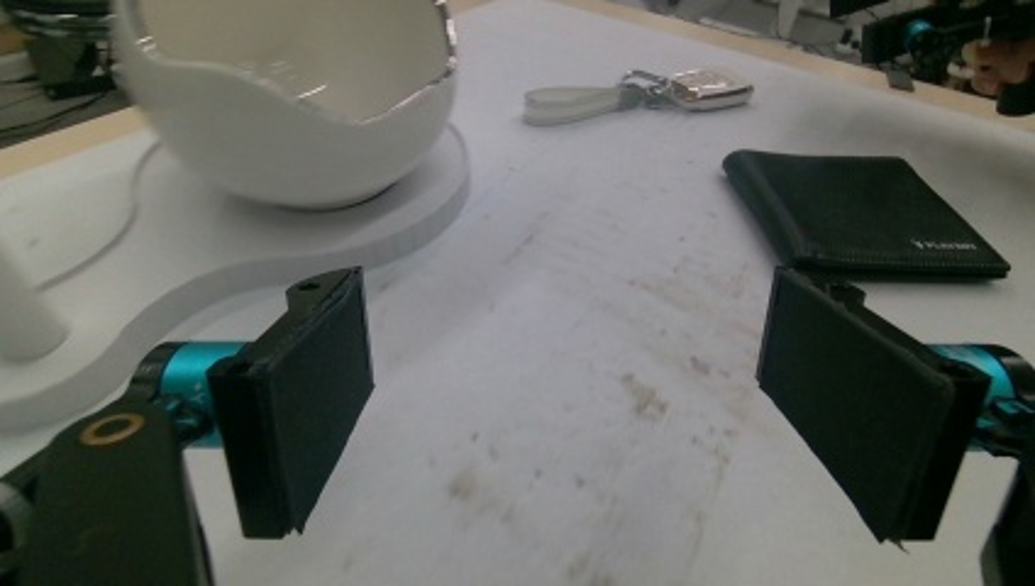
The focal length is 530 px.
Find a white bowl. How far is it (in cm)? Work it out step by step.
Pixel: (289, 115)
Edge pixels: (137, 103), (450, 103)
Span in pixels = 450 − 137 = 313 px
True span ≈ 12.1 cm
Depth = focal length × true span / span in pixels = 530 × 12.1 / 313 = 20.5 cm
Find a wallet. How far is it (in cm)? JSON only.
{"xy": [858, 223], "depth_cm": 26.7}
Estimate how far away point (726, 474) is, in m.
0.182
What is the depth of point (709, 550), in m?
0.163
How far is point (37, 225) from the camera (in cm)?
23.9
